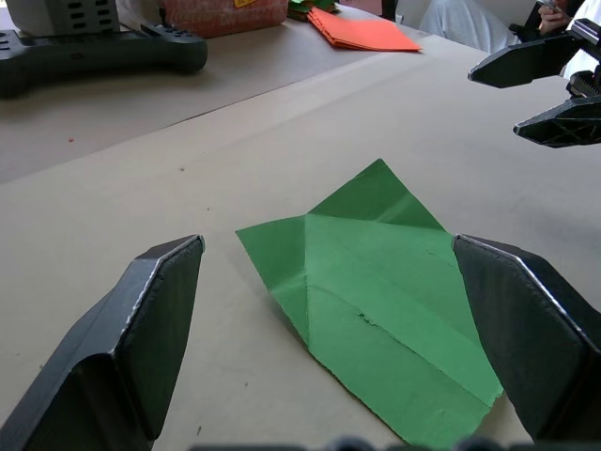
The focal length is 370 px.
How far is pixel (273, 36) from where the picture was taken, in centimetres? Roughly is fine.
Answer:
56 cm.
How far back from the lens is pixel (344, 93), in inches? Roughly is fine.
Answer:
16 in.
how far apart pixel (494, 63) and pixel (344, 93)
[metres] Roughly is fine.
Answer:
0.17 m.
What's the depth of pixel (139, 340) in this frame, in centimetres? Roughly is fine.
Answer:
6 cm.
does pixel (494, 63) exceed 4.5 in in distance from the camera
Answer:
Yes.
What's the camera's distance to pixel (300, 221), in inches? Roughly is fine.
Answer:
10 in.
